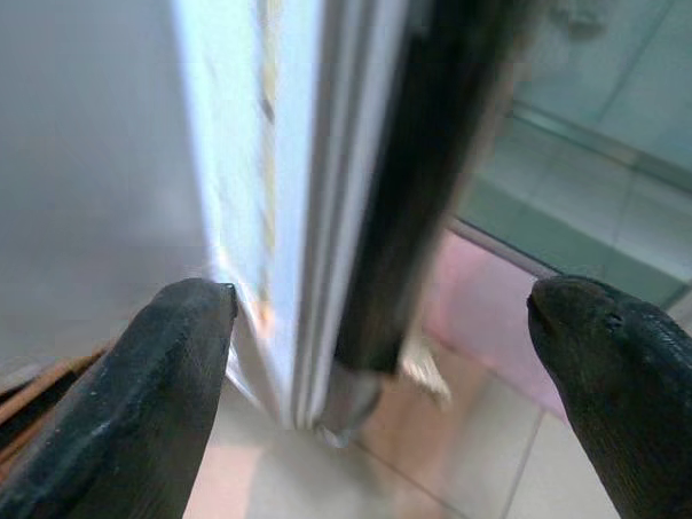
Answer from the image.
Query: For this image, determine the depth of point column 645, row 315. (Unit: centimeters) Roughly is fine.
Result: 7
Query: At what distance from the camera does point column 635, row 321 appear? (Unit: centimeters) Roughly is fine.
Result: 7
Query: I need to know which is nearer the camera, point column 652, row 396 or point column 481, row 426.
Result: point column 652, row 396
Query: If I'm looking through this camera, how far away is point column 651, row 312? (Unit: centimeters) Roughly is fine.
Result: 7
